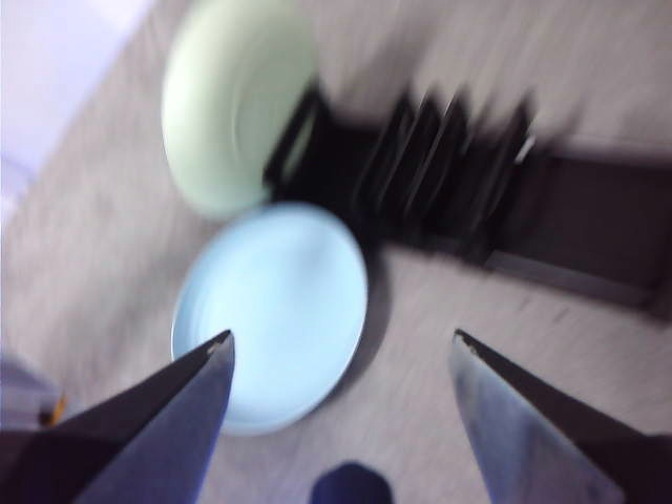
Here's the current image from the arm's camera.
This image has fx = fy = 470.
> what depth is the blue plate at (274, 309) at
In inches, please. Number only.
17.4
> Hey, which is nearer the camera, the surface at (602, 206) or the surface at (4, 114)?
surface at (602, 206)
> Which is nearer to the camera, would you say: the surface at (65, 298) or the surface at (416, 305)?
surface at (416, 305)
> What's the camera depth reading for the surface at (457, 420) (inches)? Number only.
13.1
